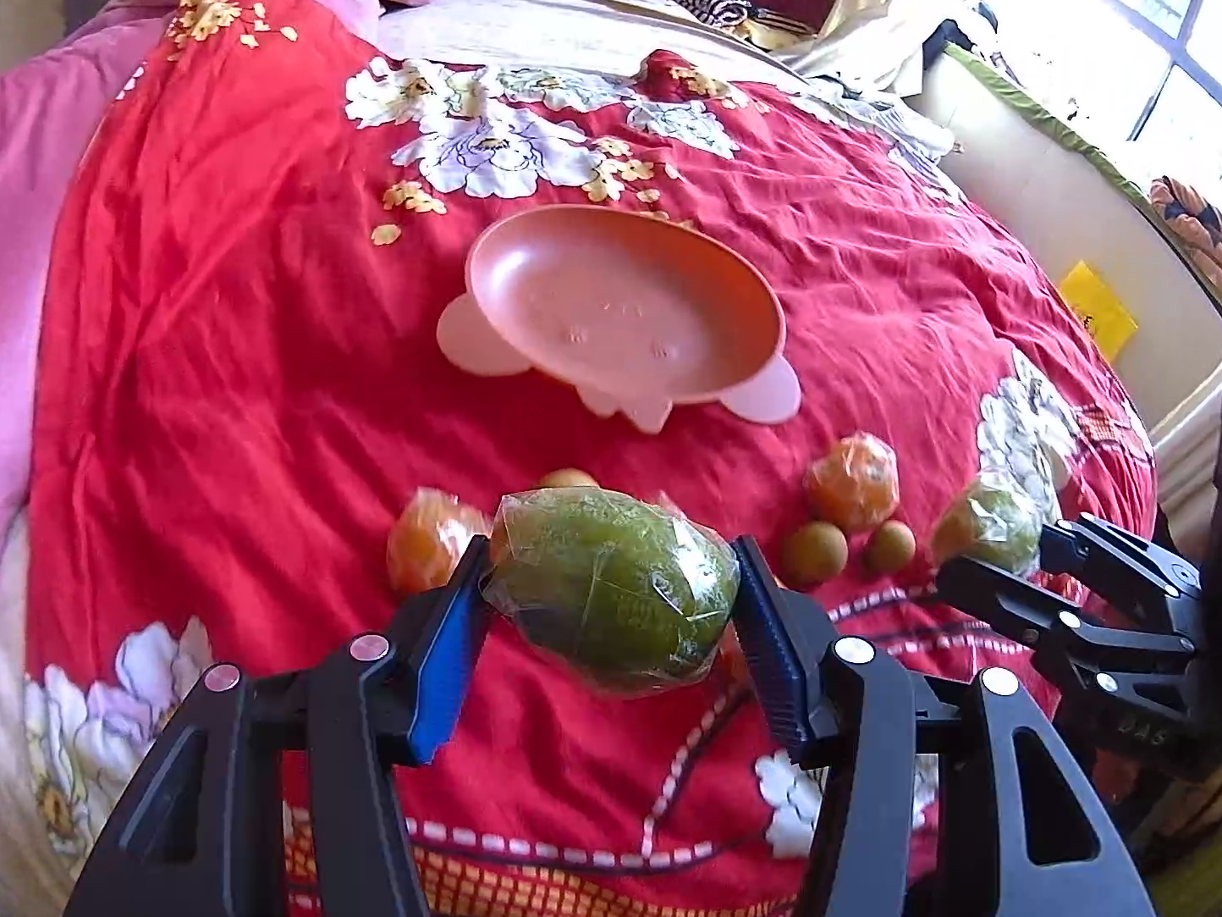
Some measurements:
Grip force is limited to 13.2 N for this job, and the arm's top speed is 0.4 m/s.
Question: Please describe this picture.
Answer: A black gripper with blue pads holds a plastic-wrapped green fruit above a red floral cloth, with a pink bowl, other fruits and a second gripper nearby.

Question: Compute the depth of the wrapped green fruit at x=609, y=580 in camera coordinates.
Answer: Around 9.0 centimeters.

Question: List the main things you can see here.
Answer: Pink bowl, wrapped green and orange fruits, small brown round items, grippers, red floral cloth

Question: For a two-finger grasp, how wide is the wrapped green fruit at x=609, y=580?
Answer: Maybe 4.8 centimeters.

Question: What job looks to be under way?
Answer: Picking up wrapped fruit, perhaps to put in a bowl

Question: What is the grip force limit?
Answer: 13.2 N

